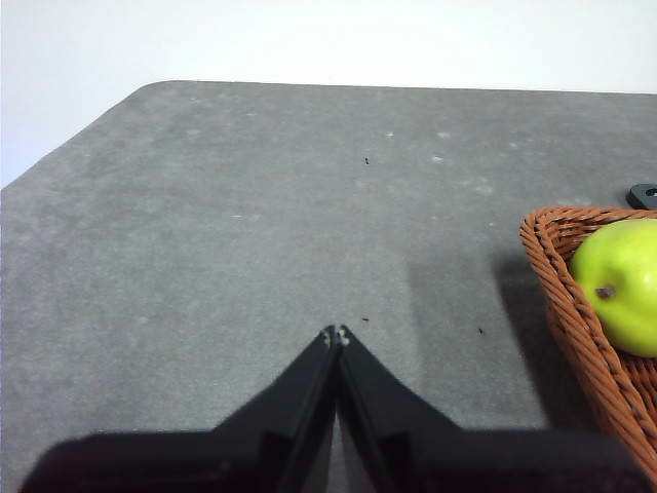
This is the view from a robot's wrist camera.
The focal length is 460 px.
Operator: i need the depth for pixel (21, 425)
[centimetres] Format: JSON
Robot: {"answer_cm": 24}
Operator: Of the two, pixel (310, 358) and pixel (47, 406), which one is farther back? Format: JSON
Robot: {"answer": "pixel (47, 406)"}
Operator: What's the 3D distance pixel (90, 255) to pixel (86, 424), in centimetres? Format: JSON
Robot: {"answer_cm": 16}
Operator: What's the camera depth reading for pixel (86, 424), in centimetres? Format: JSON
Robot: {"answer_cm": 24}
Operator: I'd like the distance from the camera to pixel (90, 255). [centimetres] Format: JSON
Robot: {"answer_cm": 35}
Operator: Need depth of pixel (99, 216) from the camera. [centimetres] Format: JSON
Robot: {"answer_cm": 40}
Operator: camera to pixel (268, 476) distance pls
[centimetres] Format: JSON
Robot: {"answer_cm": 6}
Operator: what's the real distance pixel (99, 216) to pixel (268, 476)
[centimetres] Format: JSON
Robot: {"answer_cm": 40}
